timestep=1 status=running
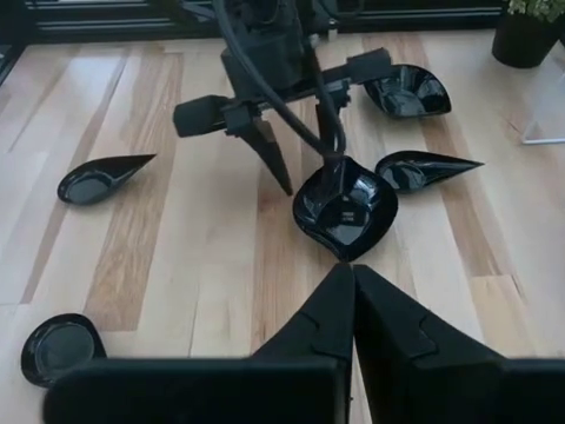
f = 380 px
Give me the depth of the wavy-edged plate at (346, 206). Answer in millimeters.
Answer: about 324 mm
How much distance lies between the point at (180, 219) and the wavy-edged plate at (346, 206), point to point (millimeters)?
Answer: about 150 mm
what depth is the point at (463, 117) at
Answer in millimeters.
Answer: about 411 mm
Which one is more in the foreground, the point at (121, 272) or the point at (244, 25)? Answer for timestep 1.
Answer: the point at (244, 25)
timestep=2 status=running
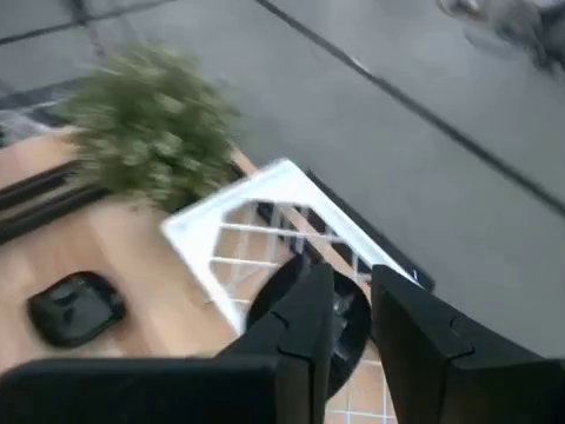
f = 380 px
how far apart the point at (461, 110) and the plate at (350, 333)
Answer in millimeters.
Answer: about 2060 mm
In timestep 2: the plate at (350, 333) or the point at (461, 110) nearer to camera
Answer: the plate at (350, 333)
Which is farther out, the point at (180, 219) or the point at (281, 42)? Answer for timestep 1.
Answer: the point at (180, 219)
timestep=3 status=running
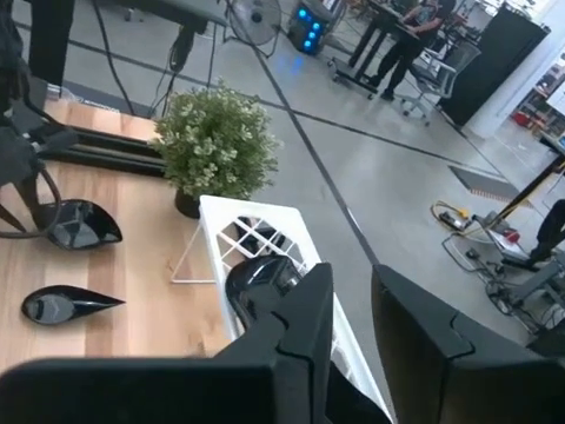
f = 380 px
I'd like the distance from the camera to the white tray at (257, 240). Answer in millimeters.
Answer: about 459 mm
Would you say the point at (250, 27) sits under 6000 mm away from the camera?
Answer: yes
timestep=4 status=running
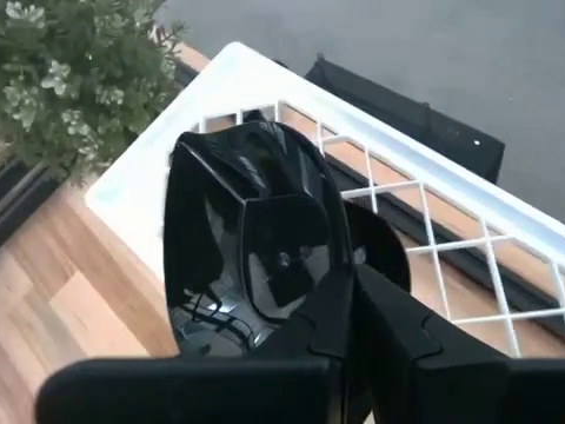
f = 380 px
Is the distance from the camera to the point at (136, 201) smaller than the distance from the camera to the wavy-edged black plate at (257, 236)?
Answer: no
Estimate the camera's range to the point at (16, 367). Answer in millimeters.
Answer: about 393 mm
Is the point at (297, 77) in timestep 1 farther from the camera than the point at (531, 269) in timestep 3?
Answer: no
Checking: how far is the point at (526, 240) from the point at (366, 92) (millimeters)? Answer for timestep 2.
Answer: about 1115 mm
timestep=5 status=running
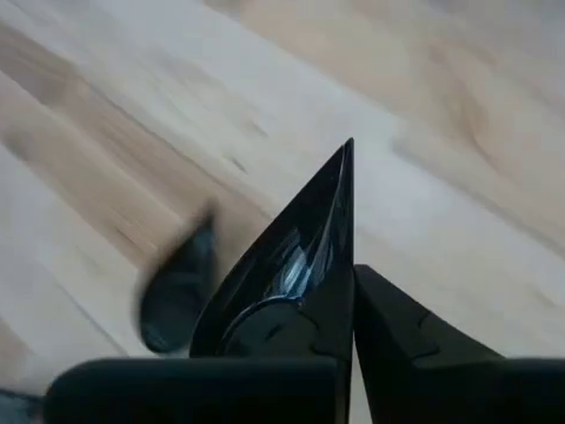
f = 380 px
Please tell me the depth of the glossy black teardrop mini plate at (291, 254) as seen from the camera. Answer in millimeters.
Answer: about 111 mm
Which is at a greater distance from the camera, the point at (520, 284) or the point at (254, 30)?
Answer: the point at (254, 30)
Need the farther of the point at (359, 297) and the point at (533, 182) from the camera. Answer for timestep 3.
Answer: the point at (533, 182)
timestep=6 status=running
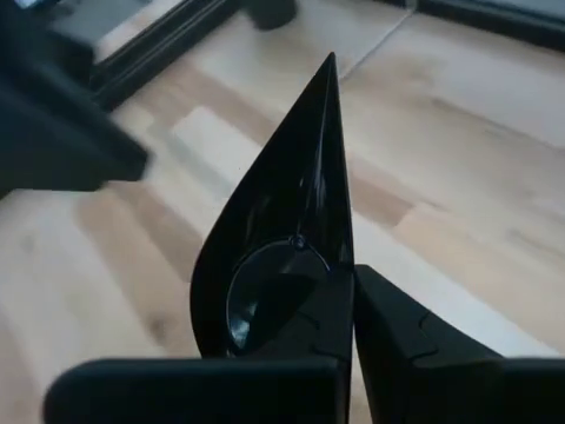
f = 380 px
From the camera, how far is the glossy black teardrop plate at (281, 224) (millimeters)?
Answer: about 111 mm
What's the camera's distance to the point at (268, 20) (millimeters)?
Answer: about 457 mm
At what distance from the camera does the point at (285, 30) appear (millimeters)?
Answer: about 457 mm
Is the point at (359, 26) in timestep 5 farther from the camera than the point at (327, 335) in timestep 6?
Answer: yes
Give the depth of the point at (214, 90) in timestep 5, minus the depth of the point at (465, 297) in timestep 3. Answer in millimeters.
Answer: -2195 mm
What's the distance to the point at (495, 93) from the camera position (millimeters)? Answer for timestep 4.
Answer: about 1241 mm
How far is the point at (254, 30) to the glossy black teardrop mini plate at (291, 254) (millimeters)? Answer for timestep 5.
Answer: about 205 mm
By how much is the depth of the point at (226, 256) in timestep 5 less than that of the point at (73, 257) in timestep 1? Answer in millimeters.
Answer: 99 mm
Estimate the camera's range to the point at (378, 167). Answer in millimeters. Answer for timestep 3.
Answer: about 3335 mm
